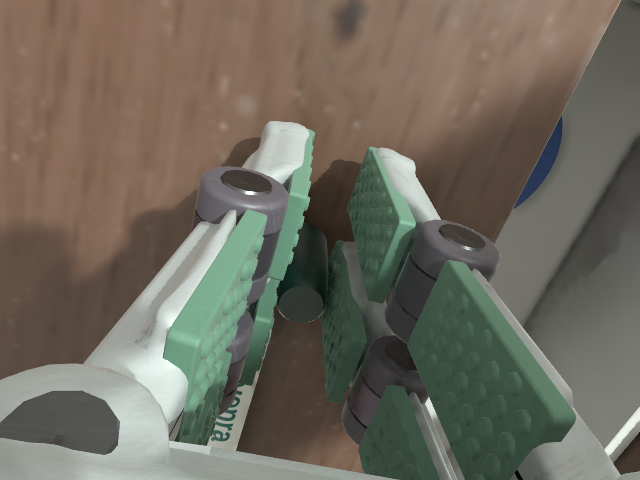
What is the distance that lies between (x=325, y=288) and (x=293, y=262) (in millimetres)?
12

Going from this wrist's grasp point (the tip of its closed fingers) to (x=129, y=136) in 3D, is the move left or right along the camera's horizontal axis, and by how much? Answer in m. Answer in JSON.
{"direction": "left", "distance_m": 0.056}

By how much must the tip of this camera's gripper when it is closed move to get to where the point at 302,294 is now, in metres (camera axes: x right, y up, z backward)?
(-0.004, -0.013, -0.002)

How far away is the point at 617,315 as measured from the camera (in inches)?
12.41

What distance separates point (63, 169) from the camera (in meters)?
0.15

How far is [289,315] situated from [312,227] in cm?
3.4

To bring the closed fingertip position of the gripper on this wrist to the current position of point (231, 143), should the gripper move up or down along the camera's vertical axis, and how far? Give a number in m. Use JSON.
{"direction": "up", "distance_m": 0.031}

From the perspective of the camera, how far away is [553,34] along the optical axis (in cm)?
13.5

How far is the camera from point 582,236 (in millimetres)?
366

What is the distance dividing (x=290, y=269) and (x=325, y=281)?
0.034 ft

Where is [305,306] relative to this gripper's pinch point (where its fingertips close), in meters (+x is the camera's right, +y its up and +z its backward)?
(-0.003, -0.016, -0.004)

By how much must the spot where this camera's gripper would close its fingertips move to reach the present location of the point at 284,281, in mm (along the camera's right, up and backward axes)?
(-9, -9, -4)

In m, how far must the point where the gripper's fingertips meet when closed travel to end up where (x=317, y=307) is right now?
0.02

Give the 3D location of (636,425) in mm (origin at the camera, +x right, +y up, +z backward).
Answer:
(186, -109, -289)

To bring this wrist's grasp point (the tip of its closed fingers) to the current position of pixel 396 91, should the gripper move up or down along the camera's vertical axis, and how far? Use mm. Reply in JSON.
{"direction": "up", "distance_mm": 44}

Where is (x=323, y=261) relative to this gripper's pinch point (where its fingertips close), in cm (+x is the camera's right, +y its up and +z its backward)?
(0.2, -0.4, -1.5)

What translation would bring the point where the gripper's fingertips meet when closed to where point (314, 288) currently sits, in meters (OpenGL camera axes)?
(-0.001, -0.011, -0.002)

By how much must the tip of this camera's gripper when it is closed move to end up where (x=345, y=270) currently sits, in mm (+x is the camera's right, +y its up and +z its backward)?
(8, -6, -4)

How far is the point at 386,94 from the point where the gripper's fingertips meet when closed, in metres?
0.05

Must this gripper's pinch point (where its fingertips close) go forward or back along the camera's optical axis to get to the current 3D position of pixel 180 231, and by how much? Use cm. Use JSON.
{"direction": "forward", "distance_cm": 3.2}
